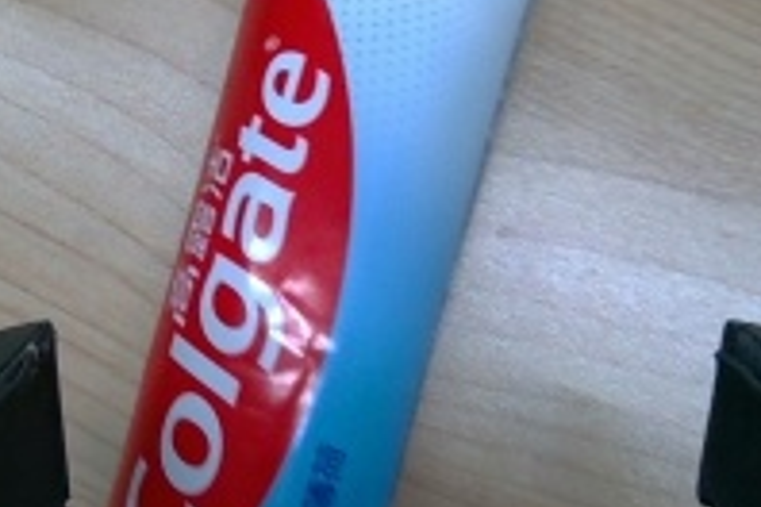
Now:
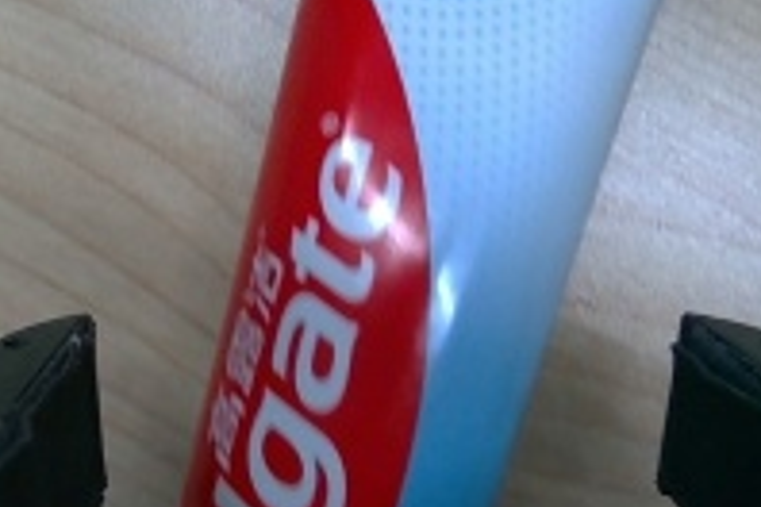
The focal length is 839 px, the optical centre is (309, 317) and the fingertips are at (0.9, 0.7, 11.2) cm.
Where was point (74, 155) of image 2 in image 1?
[67, 125]
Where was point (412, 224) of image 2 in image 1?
[339, 110]
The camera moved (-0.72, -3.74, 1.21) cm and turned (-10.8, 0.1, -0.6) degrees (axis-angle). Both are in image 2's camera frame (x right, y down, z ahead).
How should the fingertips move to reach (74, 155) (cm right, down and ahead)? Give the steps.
Same point in image 1: (67, 125)
Lens distortion: small
Without the rotation = (67, 125) rotated by (10.8, -0.1, 0.6) degrees = (53, -54)
Shift in y = -54 - 155 = -209 px
Pixels from centre = -54 - 317 = -371 px
Depth = (focal length * move down - pixels from centre * move ahead) / shift = (839 * (-3.74) - (-371) * 1.21) / (-209) = (-3137.86 - (-448.91)) / (-209) = -2688.95 / (-209) = 12.9 cm
Right of the camera = (x - centre x) * depth / focal length = (74 - 309) * 12.9 / 839 = -3.6 cm
Down from the camera = (y - centre y) * depth / focal length = (155 - 317) * 12.9 / 839 = -2.5 cm
From the fingertips = (right, down, depth) - fingertips = (-3.6, -2.5, 12.9) - (0.9, 0.7, 11.2) = (-4.5, -3.2, 1.7) cm
Between the fingers? no
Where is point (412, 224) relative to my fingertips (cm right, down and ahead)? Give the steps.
Same point in image 1: (339, 110)
Lens distortion: small
Without the rotation = (339, 110) rotated by (10.8, -0.1, 0.6) degrees = (343, -68)
Shift in y = -68 - 224 = -292 px
Pixels from centre = -68 - 317 = -385 px
Depth = (focal length * move down - pixels from centre * move ahead) / shift = (839 * (-3.74) - (-385) * 1.21) / (-292) = (-3137.86 - (-465.85)) / (-292) = -2672.01 / (-292) = 9.2 cm
Right of the camera = (x - centre x) * depth / focal length = (412 - 309) * 9.2 / 839 = 1.1 cm
Down from the camera = (y - centre y) * depth / focal length = (224 - 317) * 9.2 / 839 = -1.0 cm
From the fingertips = (right, down, depth) - fingertips = (1.1, -1.0, 9.2) - (0.9, 0.7, 11.2) = (0.2, -1.7, -2.0) cm
Between the fingers? no
